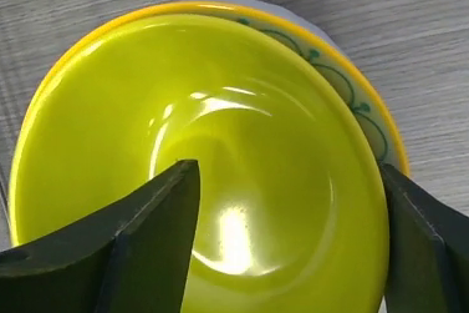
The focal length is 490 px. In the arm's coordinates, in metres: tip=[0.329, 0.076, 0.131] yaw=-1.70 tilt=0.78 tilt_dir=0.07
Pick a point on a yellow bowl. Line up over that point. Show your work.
Yellow bowl: pixel (291, 247)
Where the gripper would land: (285, 171)
Gap right in the picture ≈ 0.001 m
Gap up in the picture ≈ -0.025 m
Picture right, in the arm's axes = (cos(yaw), sin(yaw)) = (cos(-1.70), sin(-1.70)) = (-0.129, -0.992)
Picture up, in the arm's axes = (-sin(yaw), cos(yaw)) = (0.992, -0.129)
Move = gap right × picture right + gap up × picture up = 0.001 × (-0.129, -0.992) + (-0.025) × (0.992, -0.129) = (-0.025, 0.002) m
New position = tip + move = (0.329, 0.076) + (-0.025, 0.002) = (0.304, 0.078) m
Distance to move = √((-0.025)² + 0.002²) = 0.025 m
Lined up before the move (within 0.02 m)? 0.025 ≥ 0.02, so no
